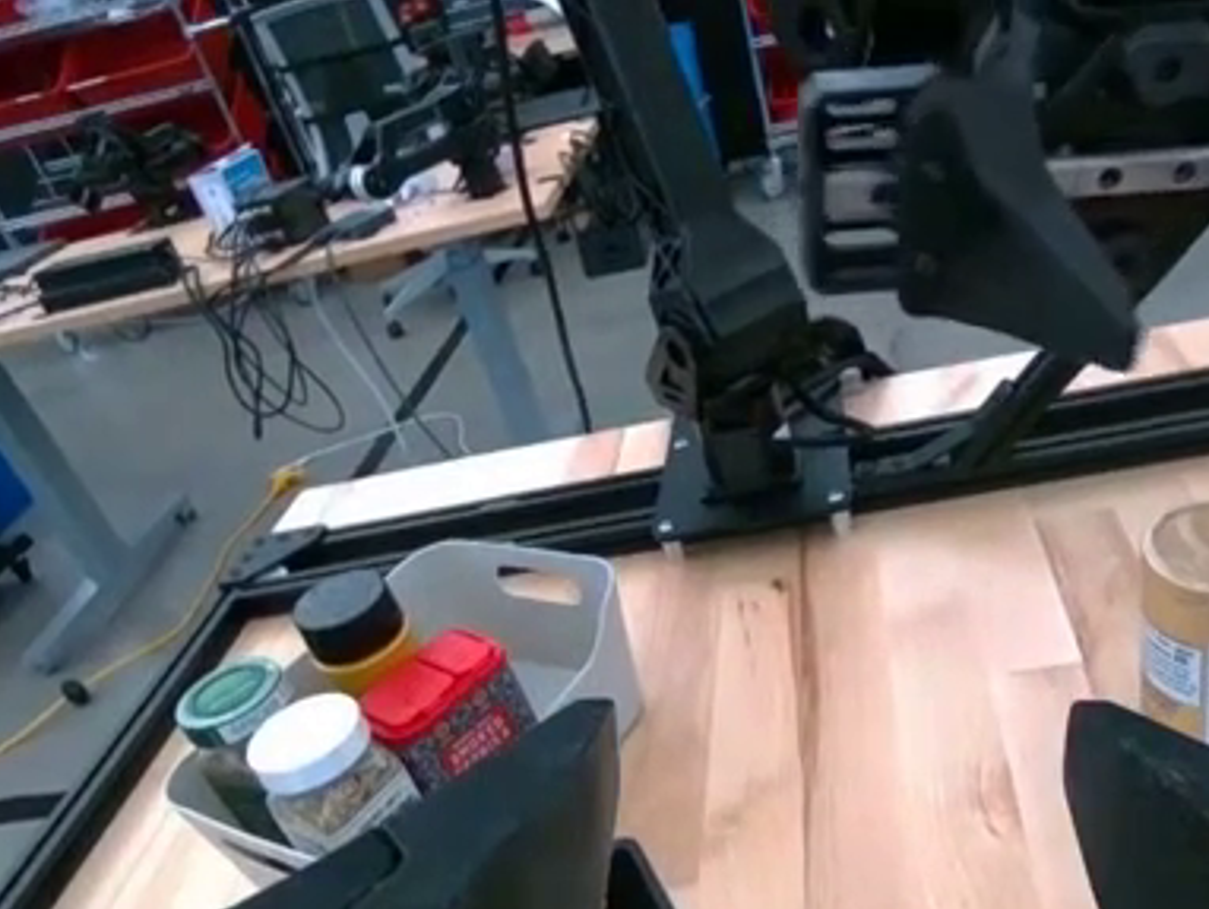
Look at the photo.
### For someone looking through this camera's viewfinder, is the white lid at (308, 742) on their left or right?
left

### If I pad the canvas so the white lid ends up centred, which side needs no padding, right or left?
right

